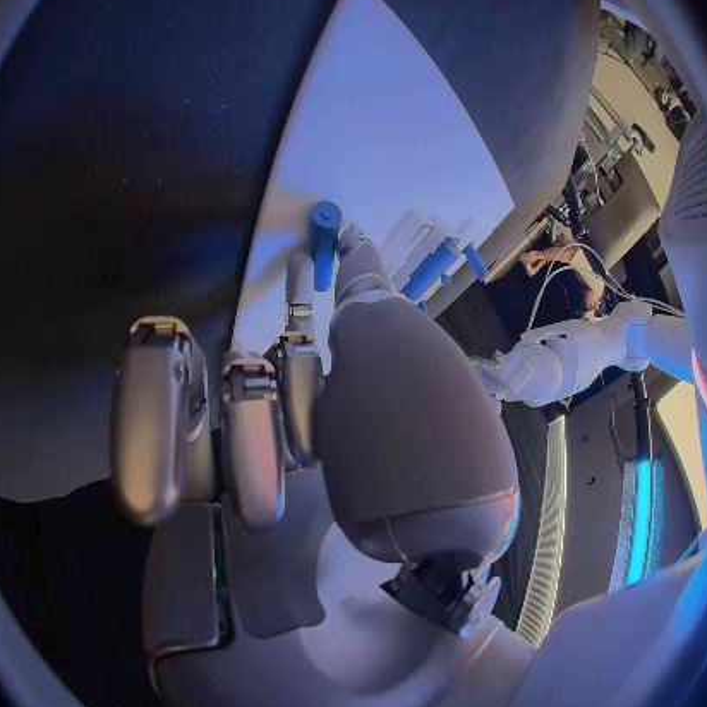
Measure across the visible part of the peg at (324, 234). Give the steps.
Real size ~ 4.7 cm
Edges: (321, 291), (327, 202)
Size in the image = sqrt((327 - 321)**2 + (291 - 202)**2) = 89 px
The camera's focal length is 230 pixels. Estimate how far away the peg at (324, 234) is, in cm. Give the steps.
Distance from the camera = focal length * real size / size in the image = 230 * 4.7 / 89 = 12.1 cm
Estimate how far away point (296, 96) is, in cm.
6.3
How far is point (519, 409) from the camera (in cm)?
182.6
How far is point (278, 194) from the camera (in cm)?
8.9
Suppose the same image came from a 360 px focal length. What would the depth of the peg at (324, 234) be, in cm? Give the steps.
Distance from the camera = focal length * real size / size in the image = 360 * 4.7 / 89 = 19.0 cm
